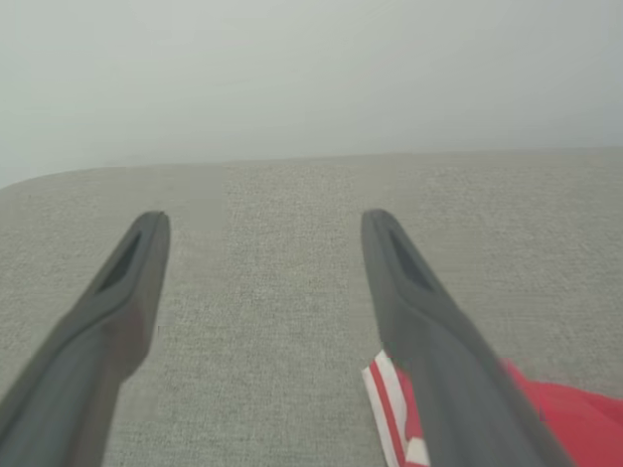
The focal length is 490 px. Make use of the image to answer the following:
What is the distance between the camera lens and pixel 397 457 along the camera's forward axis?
0.703ft

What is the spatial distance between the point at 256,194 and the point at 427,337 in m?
0.337

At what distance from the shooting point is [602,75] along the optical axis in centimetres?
58.5

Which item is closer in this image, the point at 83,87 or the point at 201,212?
the point at 201,212

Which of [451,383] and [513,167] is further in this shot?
[513,167]

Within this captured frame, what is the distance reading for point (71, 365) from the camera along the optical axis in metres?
0.068

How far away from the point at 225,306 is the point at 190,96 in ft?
1.397

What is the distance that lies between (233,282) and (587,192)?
0.268 m

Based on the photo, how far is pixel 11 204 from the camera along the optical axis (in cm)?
43.5

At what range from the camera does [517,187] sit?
1.259 feet

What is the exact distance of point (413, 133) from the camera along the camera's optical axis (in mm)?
642

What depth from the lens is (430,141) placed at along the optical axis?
647 millimetres

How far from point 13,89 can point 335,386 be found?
25.51 inches

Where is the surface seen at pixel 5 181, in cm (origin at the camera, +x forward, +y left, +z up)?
(74.4, 48.9, 8.3)

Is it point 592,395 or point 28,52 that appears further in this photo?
point 28,52

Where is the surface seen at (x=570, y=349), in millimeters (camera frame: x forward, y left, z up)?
(254, -129, -57)

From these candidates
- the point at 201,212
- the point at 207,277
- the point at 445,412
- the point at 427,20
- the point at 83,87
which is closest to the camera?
the point at 445,412

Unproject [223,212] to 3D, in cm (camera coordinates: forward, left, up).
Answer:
(38.2, 7.0, 1.7)

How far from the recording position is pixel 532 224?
34.0 cm

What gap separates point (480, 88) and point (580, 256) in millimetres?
356

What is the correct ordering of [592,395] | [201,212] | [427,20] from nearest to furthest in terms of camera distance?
[592,395] → [201,212] → [427,20]

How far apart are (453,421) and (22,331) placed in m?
0.294

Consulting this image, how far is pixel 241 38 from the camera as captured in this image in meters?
0.582
